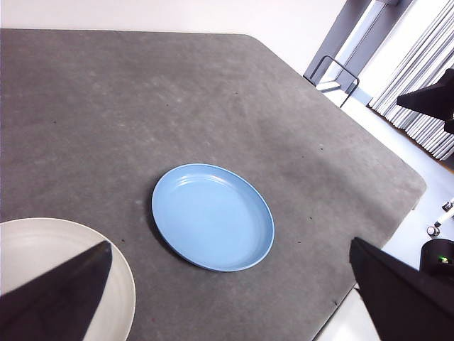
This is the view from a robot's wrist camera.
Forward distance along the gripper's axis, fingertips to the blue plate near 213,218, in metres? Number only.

0.343

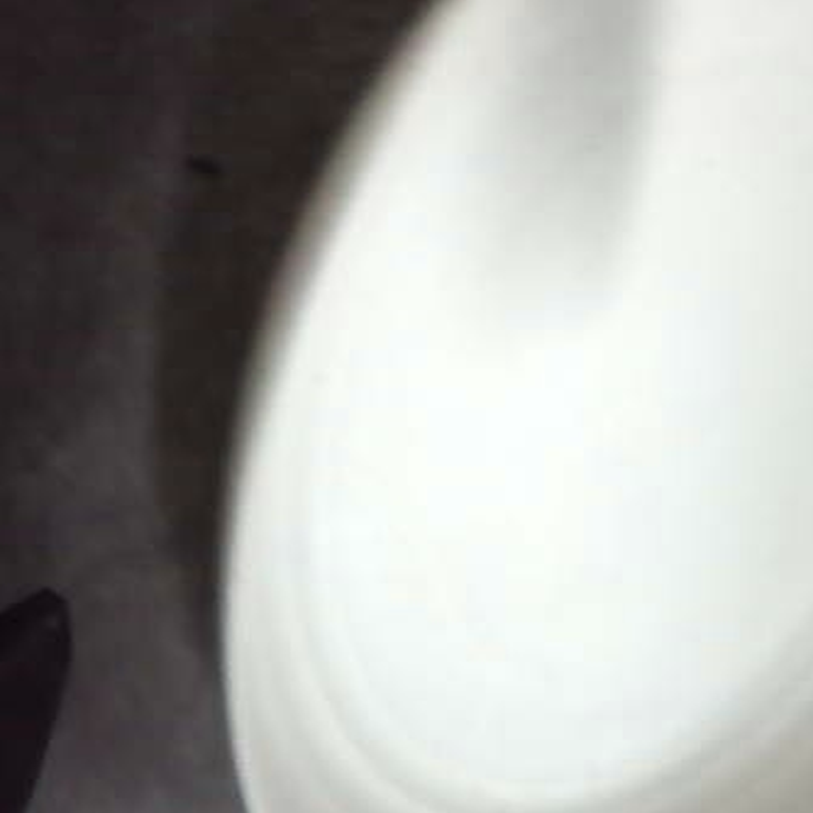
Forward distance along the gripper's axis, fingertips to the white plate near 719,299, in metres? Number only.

0.075

